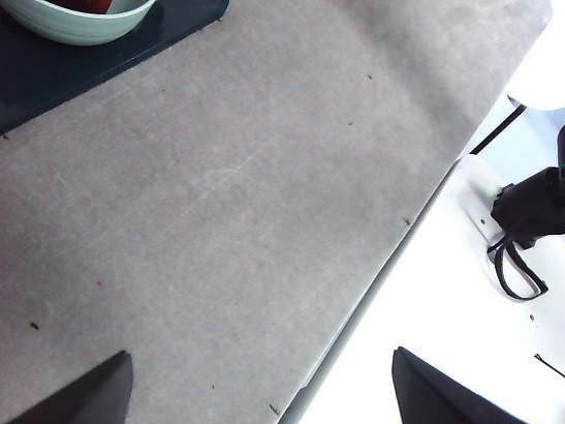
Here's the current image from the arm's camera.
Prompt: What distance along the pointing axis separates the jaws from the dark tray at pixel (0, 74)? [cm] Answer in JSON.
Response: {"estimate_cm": 21.9}

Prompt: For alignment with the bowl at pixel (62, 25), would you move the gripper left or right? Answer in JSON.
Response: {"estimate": "left"}

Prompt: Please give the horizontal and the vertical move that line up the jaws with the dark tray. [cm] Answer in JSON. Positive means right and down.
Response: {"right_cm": -17.1, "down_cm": -7.0}

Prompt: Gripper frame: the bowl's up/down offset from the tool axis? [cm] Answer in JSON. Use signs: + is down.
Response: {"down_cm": -9.8}

